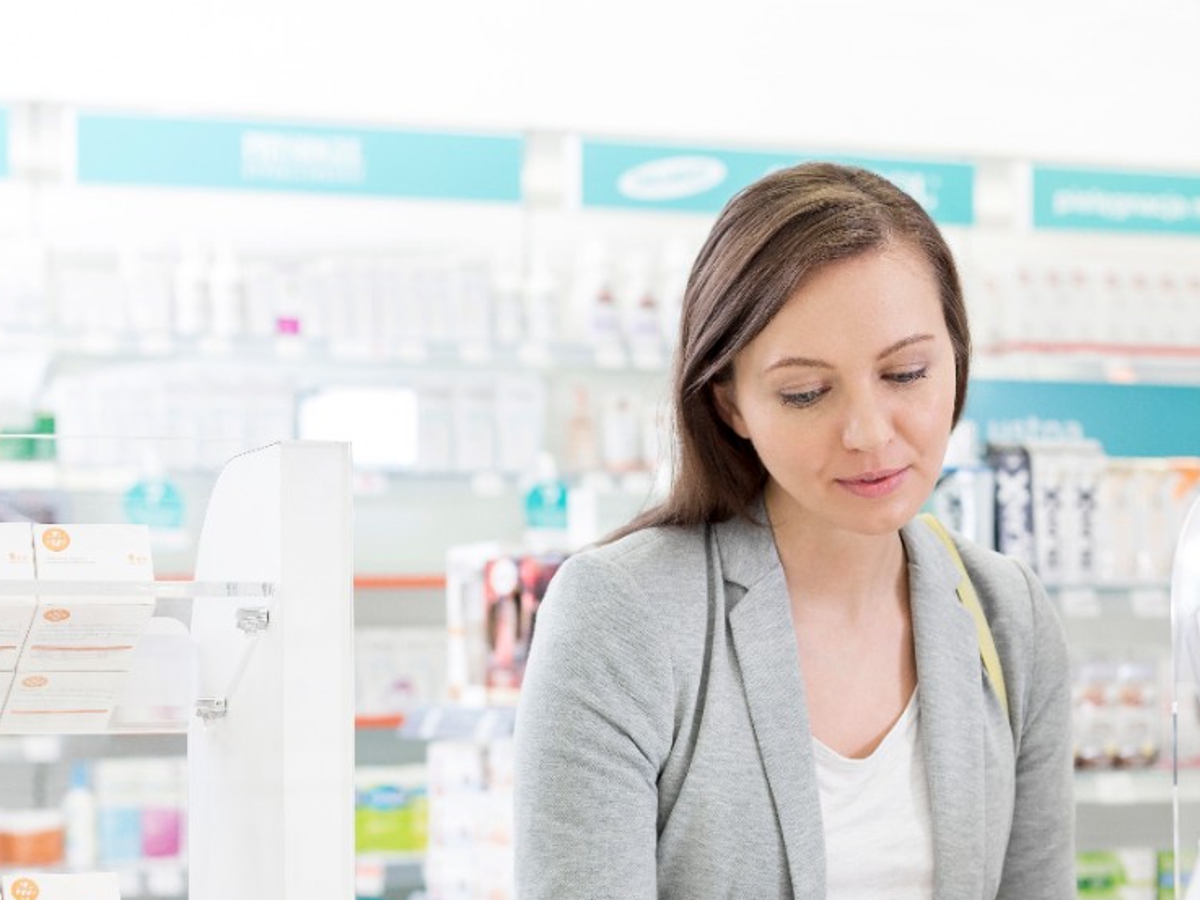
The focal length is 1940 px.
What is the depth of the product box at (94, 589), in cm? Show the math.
Edges: (86, 524), (86, 671)
Physical size: about 13.2 cm
Size in the image = 671 - 524 = 147 px
Distance from the camera = focal length * physical size / size in the image = 1940 * 13.2 / 147 = 174.2 cm
